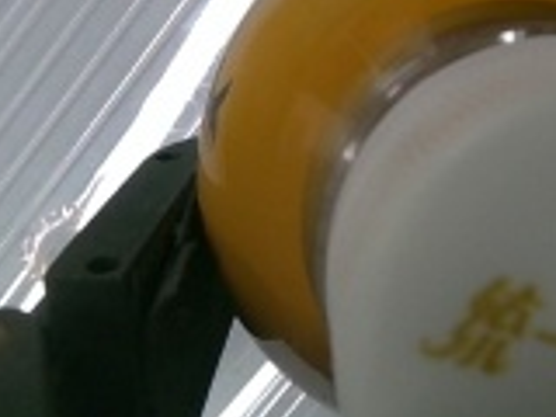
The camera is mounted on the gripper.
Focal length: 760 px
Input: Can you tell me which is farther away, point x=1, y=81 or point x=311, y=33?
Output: point x=1, y=81
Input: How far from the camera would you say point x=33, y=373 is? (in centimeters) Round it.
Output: 7 centimetres
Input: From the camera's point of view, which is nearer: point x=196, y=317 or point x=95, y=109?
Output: point x=196, y=317
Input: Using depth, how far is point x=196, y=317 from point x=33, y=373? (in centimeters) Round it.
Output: 2 centimetres
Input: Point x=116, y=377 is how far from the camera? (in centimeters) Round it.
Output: 8 centimetres
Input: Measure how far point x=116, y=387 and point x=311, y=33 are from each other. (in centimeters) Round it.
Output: 4 centimetres
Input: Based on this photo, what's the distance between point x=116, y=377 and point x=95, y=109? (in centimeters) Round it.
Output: 15 centimetres
